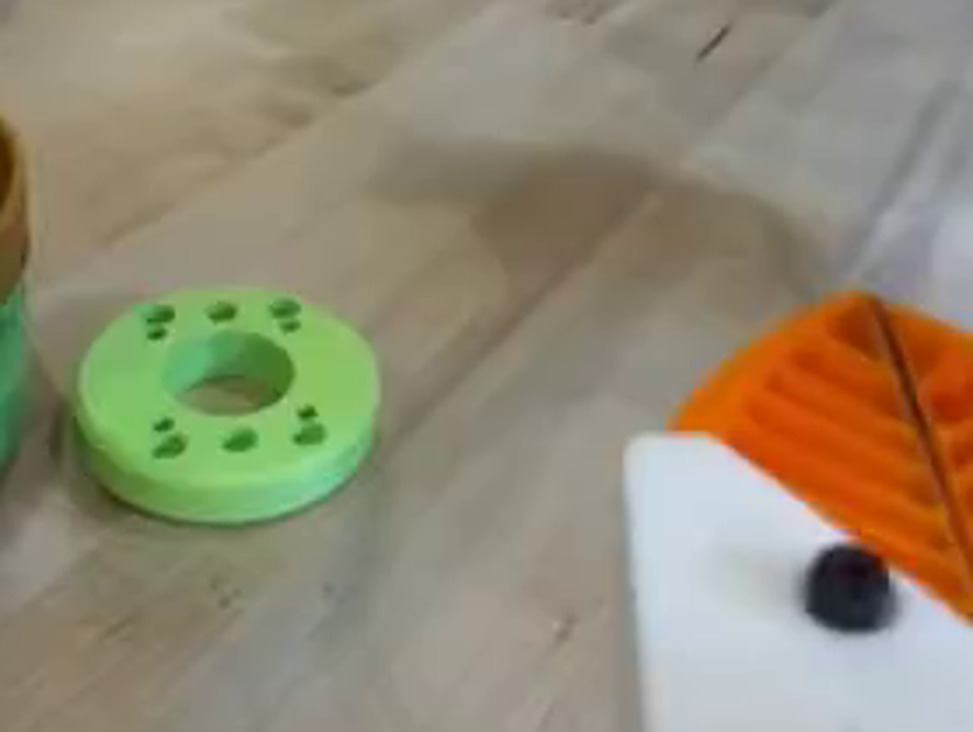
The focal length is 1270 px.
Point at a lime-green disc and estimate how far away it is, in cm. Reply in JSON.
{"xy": [225, 387], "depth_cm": 39.8}
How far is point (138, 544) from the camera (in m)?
0.348
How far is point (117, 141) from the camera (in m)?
0.506
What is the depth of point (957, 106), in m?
0.649
